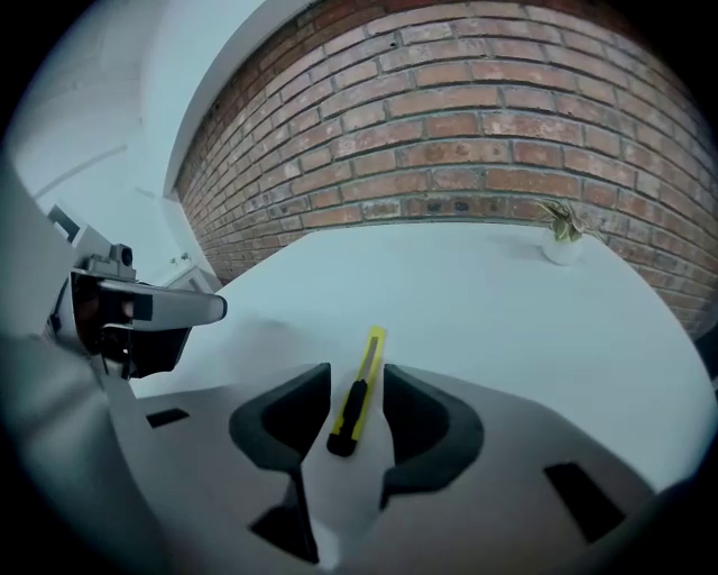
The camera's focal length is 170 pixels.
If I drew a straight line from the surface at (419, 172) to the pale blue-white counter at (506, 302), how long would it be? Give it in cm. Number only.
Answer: 32.5
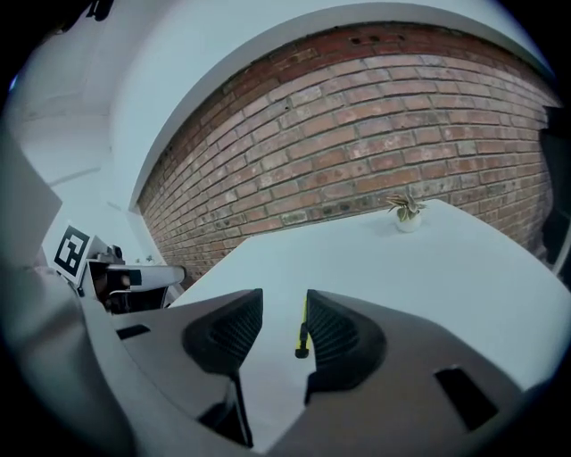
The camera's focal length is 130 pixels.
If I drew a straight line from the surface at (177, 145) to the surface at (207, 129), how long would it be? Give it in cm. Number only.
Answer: 28.2
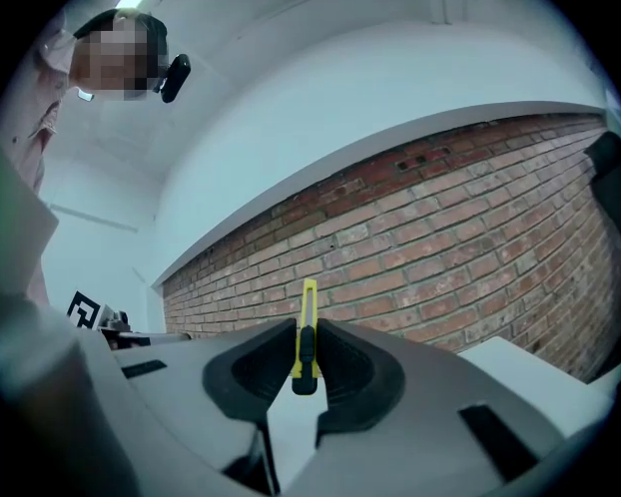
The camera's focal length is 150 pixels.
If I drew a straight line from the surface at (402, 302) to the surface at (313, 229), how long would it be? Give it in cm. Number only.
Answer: 38.1
